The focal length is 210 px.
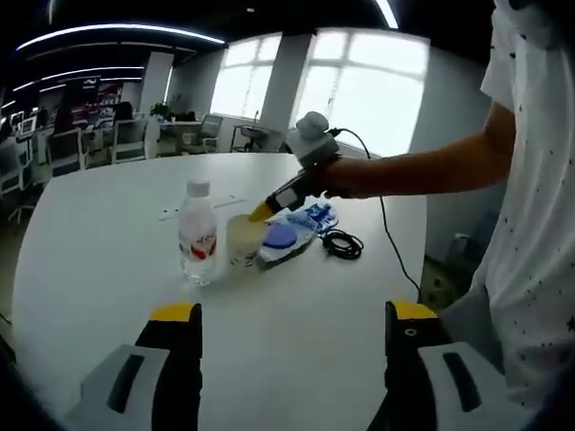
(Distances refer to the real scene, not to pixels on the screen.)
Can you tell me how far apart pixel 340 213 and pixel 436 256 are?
6.867 feet

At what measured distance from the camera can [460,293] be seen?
4.755 ft

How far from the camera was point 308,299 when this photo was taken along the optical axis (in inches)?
13.33

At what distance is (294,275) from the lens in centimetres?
38.7

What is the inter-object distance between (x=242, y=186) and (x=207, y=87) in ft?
15.54

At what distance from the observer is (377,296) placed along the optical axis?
37.2 cm

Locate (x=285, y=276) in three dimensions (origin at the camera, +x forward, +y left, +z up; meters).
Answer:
(0.380, 0.004, -0.117)

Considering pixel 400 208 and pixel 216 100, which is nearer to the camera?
pixel 400 208

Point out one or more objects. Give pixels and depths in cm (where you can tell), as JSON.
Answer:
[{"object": "cable", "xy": [344, 243]}, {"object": "cup", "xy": [244, 237], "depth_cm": 31.2}, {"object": "table", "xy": [93, 266]}, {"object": "bottle", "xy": [197, 234], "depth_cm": 26.0}]

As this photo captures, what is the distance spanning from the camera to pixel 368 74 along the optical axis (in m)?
2.04

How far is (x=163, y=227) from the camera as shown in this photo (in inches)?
16.43

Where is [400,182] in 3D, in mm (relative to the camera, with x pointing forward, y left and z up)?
(257, -160, 47)

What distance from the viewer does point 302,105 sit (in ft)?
9.03

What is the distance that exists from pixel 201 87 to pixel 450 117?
5.21m

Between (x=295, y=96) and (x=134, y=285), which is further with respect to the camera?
(x=295, y=96)

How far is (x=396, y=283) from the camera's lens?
42.0 cm

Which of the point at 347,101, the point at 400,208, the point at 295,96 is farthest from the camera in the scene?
the point at 295,96

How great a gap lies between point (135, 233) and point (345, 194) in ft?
1.45
